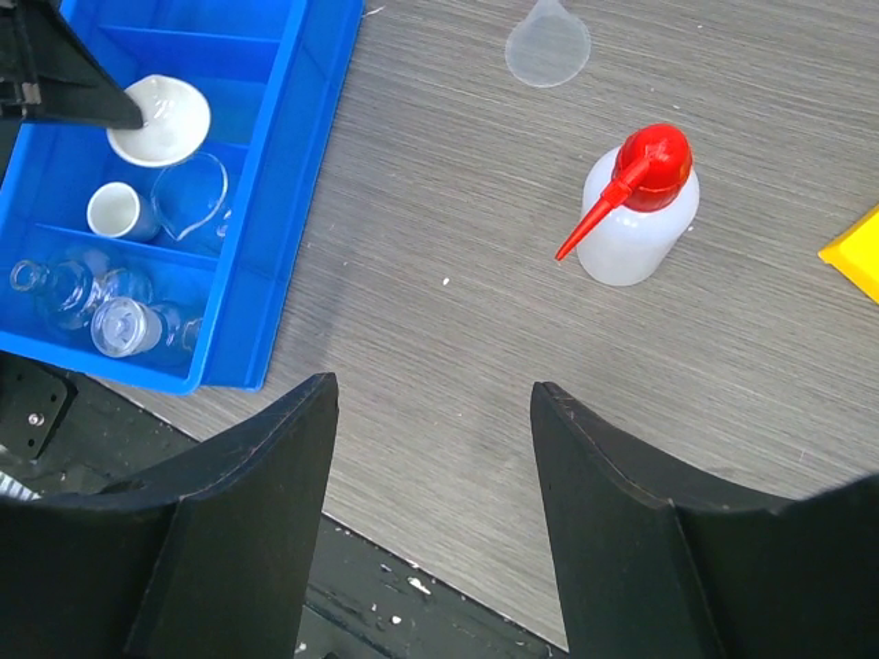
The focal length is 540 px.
### If someone pokes the left side of the small white cup at 120,213 from the camera's perspective, does it slide farther or closer with respect to the red-capped squeeze bottle at 642,186?
(a) closer (b) farther
a

### Which side of the red-capped squeeze bottle at 642,186, left or right as the camera sees it, would you poke so that it slides farther from the small white cup at 120,213?
(a) right (b) left
b

### With equal real widths, which would appear narrower in the image: the small white cup at 120,213 or the red-capped squeeze bottle at 642,186?
(a) the red-capped squeeze bottle (b) the small white cup
b

